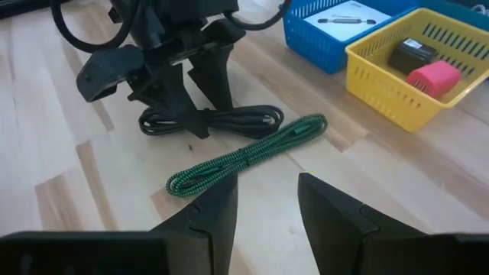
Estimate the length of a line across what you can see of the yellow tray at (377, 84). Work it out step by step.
True size ~ 15.2 cm
Edges: (364, 100), (474, 27)
Apparent size = sqrt((474 - 364)**2 + (100 - 27)**2) = 132 px
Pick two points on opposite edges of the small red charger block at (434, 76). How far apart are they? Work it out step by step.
True size ~ 4.3 cm
Edges: (419, 67), (452, 87)
Apparent size = sqrt((452 - 419)**2 + (87 - 67)**2) = 39 px
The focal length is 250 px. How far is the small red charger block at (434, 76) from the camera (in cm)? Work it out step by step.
Distance from the camera = focal length * true size / apparent size = 250 * 4.3 / 39 = 27.6 cm
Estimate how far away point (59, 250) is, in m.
0.036
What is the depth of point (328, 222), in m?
0.077
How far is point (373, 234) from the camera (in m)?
0.057
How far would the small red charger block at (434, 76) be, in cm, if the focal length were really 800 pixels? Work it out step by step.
Distance from the camera = focal length * true size / apparent size = 800 * 4.3 / 39 = 88.2 cm
